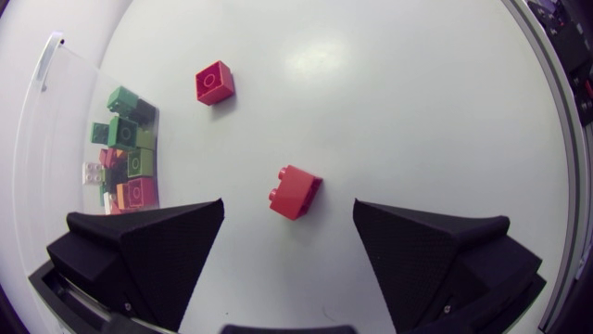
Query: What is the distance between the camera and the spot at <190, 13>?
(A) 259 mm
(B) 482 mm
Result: (A) 259 mm
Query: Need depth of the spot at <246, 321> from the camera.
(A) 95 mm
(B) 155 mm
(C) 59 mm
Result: (B) 155 mm
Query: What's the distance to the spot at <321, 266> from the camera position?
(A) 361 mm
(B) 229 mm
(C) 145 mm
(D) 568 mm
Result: (C) 145 mm
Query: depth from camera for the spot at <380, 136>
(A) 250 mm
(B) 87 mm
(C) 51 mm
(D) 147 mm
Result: (D) 147 mm
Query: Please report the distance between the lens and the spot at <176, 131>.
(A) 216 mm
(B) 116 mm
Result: (A) 216 mm
